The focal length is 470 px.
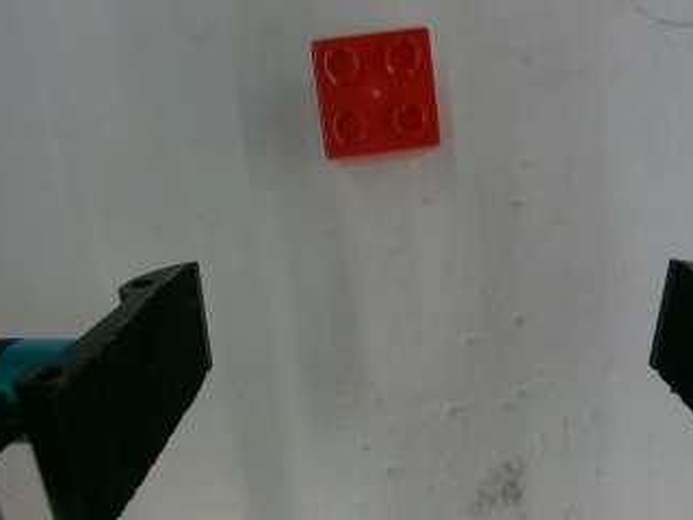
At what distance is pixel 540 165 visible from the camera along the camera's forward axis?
152 millimetres

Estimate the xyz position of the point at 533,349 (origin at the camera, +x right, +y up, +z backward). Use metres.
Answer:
(0.066, -0.031, -0.161)

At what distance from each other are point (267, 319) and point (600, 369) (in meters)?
0.12

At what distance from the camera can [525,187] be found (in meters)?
0.15

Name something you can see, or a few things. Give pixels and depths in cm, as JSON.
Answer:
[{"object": "red brick", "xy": [375, 94], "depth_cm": 12.0}]

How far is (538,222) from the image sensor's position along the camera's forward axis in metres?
0.15

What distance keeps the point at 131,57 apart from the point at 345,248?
9.1 cm

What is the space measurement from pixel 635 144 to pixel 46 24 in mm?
194

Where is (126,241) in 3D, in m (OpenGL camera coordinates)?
(-0.073, 0.006, -0.162)

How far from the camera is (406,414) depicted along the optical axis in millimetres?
166

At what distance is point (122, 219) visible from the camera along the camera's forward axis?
161 millimetres

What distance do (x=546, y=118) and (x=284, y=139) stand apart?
0.09 metres

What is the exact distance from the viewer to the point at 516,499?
0.17m

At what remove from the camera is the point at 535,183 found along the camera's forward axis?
0.502 feet

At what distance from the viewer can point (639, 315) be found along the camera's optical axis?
0.16m
